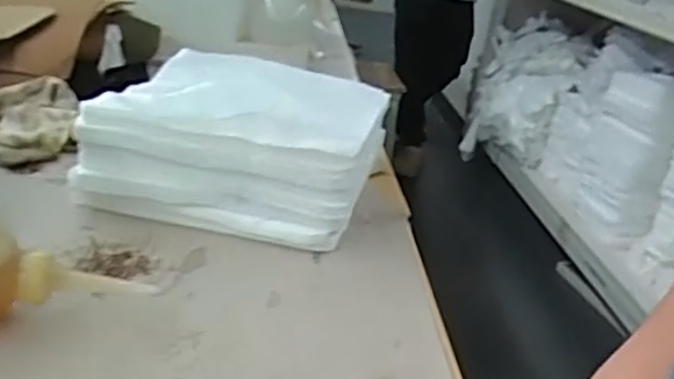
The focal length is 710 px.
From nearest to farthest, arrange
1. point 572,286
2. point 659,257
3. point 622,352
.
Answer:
point 622,352, point 659,257, point 572,286

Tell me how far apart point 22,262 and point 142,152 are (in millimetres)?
150

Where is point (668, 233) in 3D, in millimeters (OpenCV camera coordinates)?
(887, 117, 1887)

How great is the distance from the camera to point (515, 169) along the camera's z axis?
259.0 centimetres

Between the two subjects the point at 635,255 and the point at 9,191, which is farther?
the point at 635,255

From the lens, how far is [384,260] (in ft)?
1.759

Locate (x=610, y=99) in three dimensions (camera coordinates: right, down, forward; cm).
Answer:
(83.3, -27.4, 214.8)

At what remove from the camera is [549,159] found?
8.093 ft

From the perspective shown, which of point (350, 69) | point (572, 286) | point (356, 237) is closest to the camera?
point (356, 237)

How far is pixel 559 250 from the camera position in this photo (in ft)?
7.387

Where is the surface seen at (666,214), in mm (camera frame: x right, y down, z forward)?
(898, 68, 1924)

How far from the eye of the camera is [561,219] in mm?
2288

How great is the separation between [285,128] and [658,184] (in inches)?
68.86

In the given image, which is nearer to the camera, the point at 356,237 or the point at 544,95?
the point at 356,237

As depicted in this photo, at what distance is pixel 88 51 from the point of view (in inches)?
30.77

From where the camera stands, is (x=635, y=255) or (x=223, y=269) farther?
(x=635, y=255)

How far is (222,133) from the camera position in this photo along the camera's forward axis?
0.507m

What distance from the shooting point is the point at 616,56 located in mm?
2204

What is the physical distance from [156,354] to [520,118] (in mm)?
2389

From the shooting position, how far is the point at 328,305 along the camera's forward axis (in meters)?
0.458

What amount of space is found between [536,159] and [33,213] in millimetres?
2176

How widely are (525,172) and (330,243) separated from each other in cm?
211.5

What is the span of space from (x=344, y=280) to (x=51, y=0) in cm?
59.3
